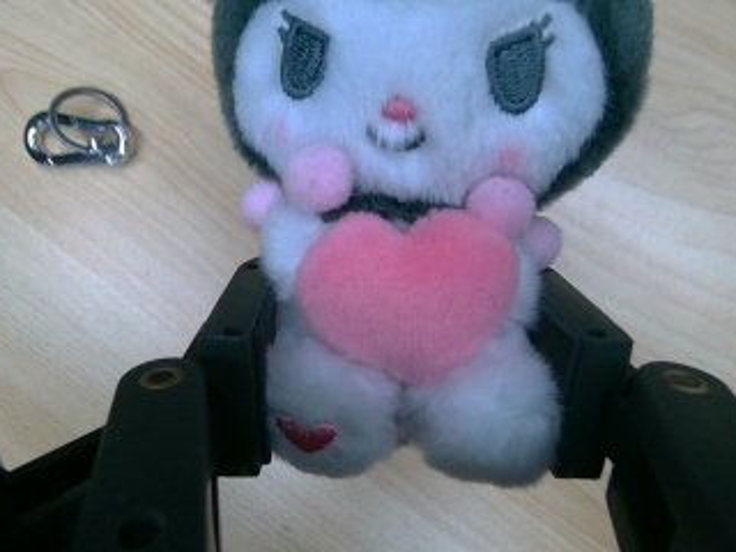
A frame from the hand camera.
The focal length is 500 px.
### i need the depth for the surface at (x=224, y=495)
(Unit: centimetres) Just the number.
20.5

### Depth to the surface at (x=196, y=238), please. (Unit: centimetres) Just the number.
21.0

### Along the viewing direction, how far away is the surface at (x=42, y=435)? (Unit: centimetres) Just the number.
20.8

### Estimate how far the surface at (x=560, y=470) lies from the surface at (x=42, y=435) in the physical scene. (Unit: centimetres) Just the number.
21.6

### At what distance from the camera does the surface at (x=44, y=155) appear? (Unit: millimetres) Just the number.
207

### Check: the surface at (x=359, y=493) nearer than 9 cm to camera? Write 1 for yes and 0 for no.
0

